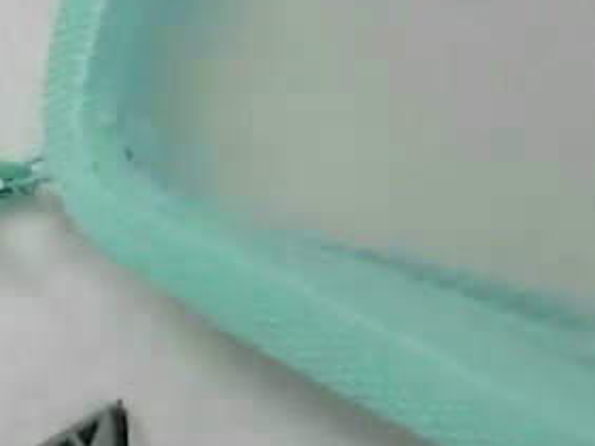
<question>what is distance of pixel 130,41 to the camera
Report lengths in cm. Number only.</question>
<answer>13.7</answer>
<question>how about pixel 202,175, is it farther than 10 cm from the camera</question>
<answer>yes</answer>
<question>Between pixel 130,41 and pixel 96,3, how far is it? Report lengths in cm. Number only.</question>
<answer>0.7</answer>
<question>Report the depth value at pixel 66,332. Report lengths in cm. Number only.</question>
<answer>14.9</answer>
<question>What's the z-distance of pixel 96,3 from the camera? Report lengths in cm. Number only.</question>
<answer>13.4</answer>
